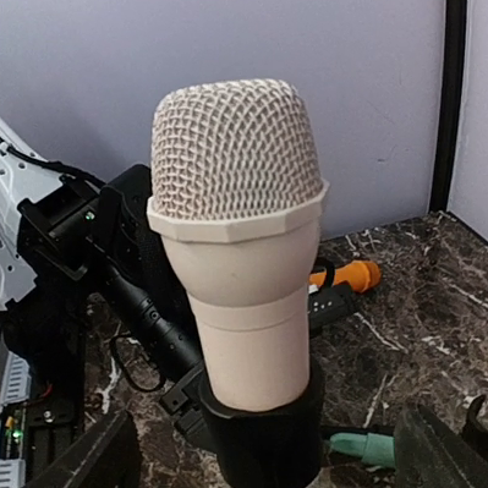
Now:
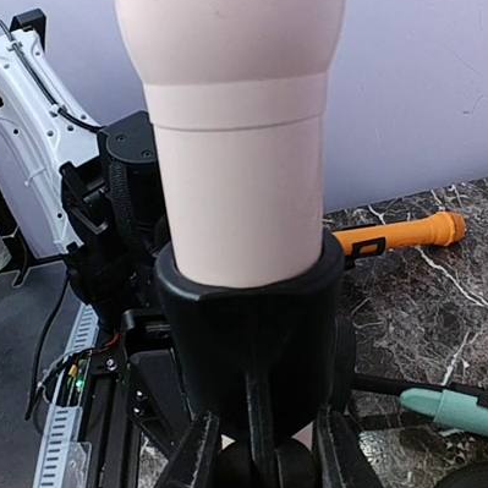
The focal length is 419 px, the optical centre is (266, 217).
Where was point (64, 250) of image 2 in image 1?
[1, 306]
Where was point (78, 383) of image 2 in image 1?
[16, 434]
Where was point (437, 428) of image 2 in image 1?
[363, 465]
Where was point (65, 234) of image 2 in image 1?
[3, 291]
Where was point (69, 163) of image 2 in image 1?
moved
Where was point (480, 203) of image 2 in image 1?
[392, 248]
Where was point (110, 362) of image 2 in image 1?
[47, 414]
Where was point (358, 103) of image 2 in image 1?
hidden
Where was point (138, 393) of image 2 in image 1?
moved
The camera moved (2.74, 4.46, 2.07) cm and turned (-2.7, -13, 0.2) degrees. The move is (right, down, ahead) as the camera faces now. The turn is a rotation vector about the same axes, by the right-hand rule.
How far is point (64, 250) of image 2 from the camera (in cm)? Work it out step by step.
In image 1: (1, 306)
Lens distortion: too large to triangulate
Depth by eye ≈ 44.0 cm
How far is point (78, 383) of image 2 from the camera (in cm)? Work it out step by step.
In image 1: (16, 434)
Lens distortion: too large to triangulate
Depth by eye ≈ 46.5 cm
